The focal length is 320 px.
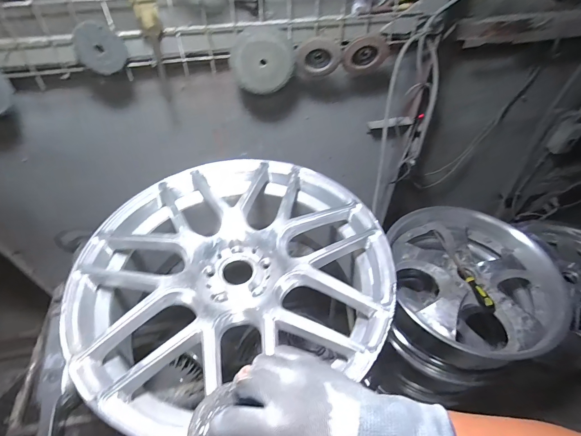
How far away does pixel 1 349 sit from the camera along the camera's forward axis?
4.284ft

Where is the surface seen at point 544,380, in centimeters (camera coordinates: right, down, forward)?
(101.0, 64.4, 127.0)

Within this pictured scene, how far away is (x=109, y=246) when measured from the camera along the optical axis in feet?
1.850

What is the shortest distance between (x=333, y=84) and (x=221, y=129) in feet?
0.942

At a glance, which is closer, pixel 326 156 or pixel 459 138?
pixel 326 156

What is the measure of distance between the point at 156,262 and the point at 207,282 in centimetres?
25.6

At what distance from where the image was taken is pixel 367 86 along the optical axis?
29.35 inches

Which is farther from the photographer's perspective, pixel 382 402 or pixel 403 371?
pixel 403 371

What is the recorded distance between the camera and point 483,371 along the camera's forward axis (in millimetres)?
837

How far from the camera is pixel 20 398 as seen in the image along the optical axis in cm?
59.2

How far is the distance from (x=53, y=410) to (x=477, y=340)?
104.6cm

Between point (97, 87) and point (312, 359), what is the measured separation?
65.7 cm

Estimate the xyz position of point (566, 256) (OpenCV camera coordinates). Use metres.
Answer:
(0.984, 0.136, 1.138)

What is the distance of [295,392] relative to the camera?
9.62 inches

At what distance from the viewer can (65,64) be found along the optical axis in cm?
57.1

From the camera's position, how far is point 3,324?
135.3 centimetres

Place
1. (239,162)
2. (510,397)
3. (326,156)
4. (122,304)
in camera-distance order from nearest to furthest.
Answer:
1. (122,304)
2. (239,162)
3. (326,156)
4. (510,397)

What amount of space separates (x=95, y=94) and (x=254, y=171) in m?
0.353

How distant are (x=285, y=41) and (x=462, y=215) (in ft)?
2.429

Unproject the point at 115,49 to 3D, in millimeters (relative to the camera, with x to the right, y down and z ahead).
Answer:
(-313, -302, 570)

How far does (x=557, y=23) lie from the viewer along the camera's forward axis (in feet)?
2.297

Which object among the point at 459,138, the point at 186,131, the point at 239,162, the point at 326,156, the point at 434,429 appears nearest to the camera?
the point at 434,429

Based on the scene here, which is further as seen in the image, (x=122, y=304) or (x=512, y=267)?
(x=512, y=267)
